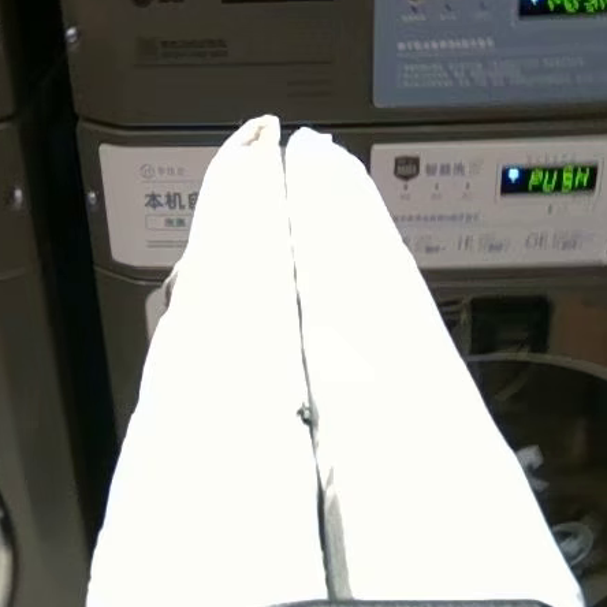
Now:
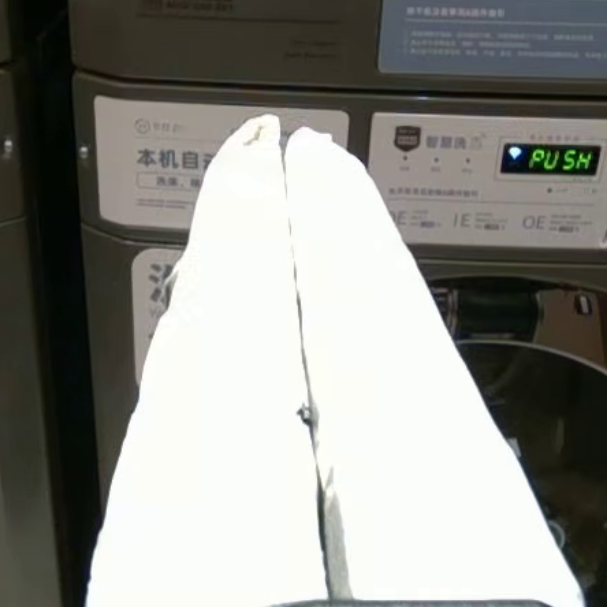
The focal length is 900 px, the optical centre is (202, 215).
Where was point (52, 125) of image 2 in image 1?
[60, 177]
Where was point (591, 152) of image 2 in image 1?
[588, 170]
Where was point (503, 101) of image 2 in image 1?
[498, 127]
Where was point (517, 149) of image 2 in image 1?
[515, 172]
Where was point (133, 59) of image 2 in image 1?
[134, 107]
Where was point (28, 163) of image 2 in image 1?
[38, 212]
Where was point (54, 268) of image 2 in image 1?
[70, 307]
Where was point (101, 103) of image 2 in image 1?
[106, 150]
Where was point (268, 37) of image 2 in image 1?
[264, 79]
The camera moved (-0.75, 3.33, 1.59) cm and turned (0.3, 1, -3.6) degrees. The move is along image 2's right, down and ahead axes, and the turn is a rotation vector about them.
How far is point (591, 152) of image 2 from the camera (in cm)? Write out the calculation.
Match in image 1: (588, 170)
Lens distortion: small
Without the rotation = (588, 170) rotated by (-0.3, -1, 3.6) degrees = (571, 199)
Disparity in y = 199 - 152 = 47 px
Pixels from centre = 199 - 215 = -16 px
Depth = (focal length * move down - pixels from centre * move ahead) / disparity = (900 * 3.33 - (-16) * 1.59) / 47 = (2997 - (-25.44)) / 47 = 3022.44 / 47 = 64.3 cm
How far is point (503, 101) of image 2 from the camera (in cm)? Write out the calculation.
Match in image 1: (498, 127)
Lens distortion: small
Without the rotation = (498, 127) rotated by (-0.3, -1, 3.6) degrees = (485, 150)
Disparity in y = 150 - 101 = 49 px
Pixels from centre = 150 - 215 = -65 px
Depth = (focal length * move down - pixels from centre * move ahead) / disparity = (900 * 3.33 - (-65) * 1.59) / 49 = (2997 - (-103.35)) / 49 = 3100.35 / 49 = 63.3 cm
